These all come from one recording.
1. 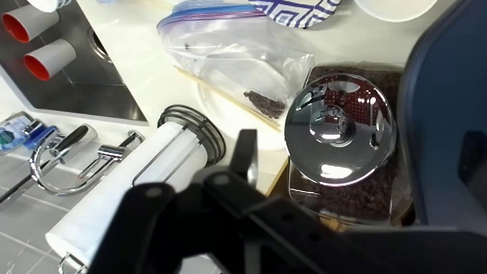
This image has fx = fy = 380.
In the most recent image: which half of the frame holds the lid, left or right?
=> right
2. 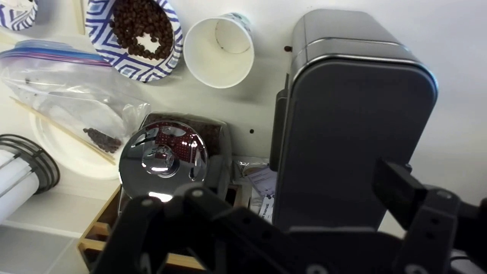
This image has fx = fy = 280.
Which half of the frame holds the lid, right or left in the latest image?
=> left
